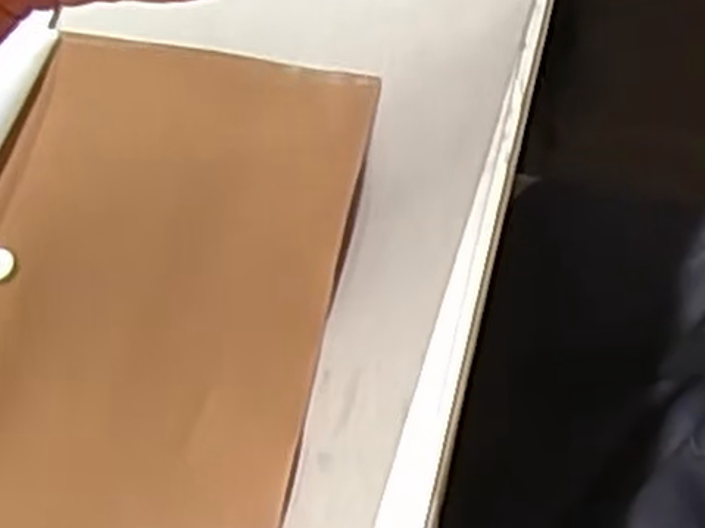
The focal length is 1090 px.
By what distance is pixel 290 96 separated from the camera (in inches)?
15.79

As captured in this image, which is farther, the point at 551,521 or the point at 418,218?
the point at 551,521

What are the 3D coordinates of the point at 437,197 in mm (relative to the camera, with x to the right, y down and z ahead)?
(30, -23, 384)

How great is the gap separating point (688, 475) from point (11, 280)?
0.284 metres

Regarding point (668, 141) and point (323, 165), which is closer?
point (323, 165)

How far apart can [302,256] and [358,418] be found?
6.6 centimetres

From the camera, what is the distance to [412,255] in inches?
14.67

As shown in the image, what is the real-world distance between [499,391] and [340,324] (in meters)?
0.219

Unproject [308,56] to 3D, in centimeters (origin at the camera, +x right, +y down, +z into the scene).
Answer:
(-1.6, -7.7, 40.5)

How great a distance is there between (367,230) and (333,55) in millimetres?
72

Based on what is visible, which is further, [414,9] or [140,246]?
[414,9]

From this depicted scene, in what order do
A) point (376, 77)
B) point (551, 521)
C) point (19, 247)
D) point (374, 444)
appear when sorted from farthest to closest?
point (551, 521), point (376, 77), point (19, 247), point (374, 444)

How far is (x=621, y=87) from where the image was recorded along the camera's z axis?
79.1 centimetres

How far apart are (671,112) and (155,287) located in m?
0.544

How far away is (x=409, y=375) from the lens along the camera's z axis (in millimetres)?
347

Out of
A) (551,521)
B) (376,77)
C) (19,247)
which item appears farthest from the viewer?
(551,521)

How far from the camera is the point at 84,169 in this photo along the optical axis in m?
0.383

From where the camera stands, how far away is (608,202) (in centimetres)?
63.4

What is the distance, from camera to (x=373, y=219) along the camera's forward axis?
0.380 m

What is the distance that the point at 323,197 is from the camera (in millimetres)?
384

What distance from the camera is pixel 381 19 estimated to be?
0.411 m

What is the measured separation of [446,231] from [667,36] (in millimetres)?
446

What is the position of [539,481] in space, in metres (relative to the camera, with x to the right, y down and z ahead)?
(0.091, 0.106, 0.529)
